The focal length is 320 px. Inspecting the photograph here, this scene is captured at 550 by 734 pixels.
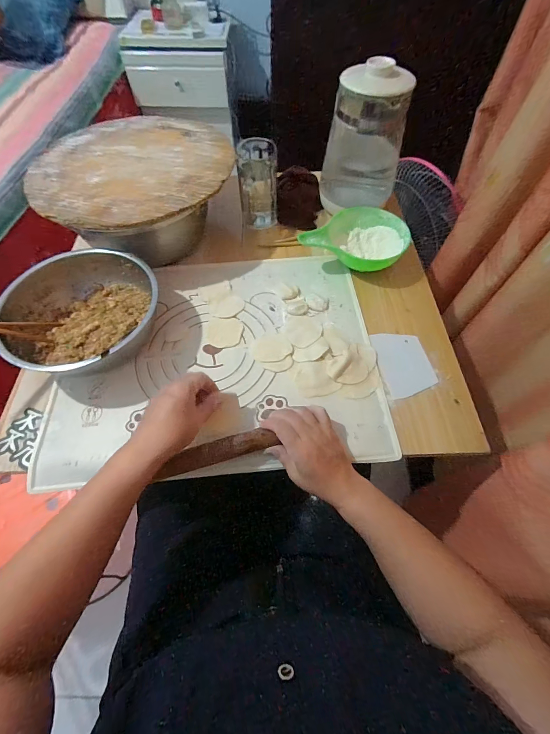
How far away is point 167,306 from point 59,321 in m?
0.173

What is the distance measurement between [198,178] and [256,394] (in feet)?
1.236

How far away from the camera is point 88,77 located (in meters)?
1.196

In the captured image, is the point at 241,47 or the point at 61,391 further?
the point at 241,47

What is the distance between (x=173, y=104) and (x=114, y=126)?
1.124 meters

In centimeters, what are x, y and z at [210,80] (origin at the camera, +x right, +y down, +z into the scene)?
(-28.7, -127.9, 142.2)

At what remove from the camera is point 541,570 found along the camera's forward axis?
405 mm

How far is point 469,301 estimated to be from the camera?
2.282ft

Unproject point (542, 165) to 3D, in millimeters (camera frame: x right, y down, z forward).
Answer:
(408, -308, 488)

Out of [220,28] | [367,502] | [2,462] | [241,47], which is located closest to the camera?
[367,502]

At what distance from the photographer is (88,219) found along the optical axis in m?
0.491

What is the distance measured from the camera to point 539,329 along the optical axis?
579mm

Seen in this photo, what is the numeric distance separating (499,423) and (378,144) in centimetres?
61.8

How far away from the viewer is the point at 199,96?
1.467m

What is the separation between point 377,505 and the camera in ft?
1.246

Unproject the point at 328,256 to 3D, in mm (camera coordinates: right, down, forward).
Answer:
(104, -215, 618)

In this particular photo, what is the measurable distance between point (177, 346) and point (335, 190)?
0.480 metres

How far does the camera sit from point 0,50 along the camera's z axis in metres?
1.157

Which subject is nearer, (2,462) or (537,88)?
(2,462)

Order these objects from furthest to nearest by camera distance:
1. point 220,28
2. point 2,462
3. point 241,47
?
1. point 241,47
2. point 220,28
3. point 2,462

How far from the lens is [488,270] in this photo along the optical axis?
63.2 centimetres

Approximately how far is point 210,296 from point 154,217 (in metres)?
0.151

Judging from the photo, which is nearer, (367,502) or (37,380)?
(367,502)
